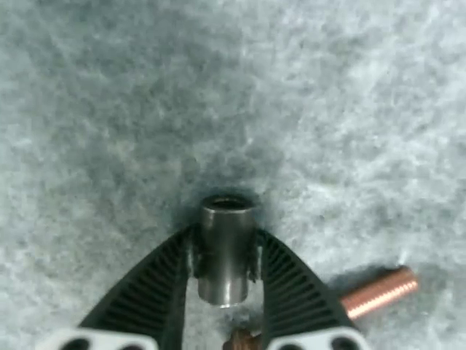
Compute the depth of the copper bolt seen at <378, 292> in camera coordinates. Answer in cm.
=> roughly 12.0 centimetres
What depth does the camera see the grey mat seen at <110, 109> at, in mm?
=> roughly 111 millimetres
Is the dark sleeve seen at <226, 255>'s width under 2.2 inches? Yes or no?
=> yes
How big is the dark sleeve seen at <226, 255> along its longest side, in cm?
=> roughly 3.8 centimetres
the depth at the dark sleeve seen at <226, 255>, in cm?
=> roughly 10.8 centimetres
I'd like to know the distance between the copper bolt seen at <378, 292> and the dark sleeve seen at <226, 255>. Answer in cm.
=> roughly 5.8 centimetres
